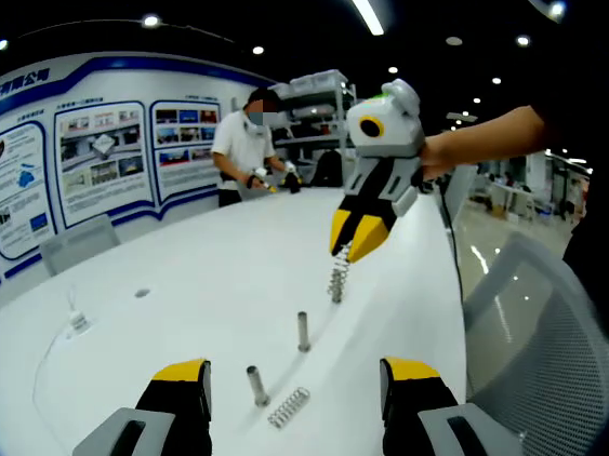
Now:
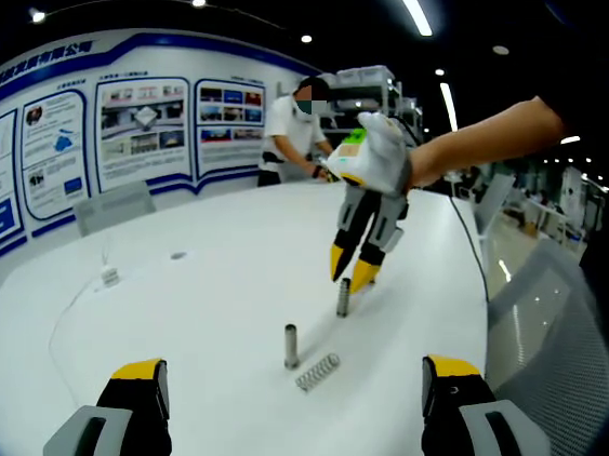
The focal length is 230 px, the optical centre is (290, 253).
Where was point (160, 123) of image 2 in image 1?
[118, 150]
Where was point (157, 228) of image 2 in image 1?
[121, 263]
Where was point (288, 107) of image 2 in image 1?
[239, 122]
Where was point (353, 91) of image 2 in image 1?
[306, 99]
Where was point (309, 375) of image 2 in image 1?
[281, 411]
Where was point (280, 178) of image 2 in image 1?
[240, 196]
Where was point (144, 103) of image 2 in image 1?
[101, 130]
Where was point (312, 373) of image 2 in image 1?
[282, 409]
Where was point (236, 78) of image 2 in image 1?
[190, 97]
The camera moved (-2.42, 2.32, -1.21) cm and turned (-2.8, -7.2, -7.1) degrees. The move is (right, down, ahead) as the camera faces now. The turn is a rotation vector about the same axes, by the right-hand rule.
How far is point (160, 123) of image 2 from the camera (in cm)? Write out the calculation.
Same point in image 1: (118, 150)
Lens distortion: too large to triangulate
Depth ~ 161.9 cm
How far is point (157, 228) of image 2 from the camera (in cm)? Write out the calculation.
Same point in image 1: (121, 263)
Lens distortion: too large to triangulate
Depth ~ 68.0 cm
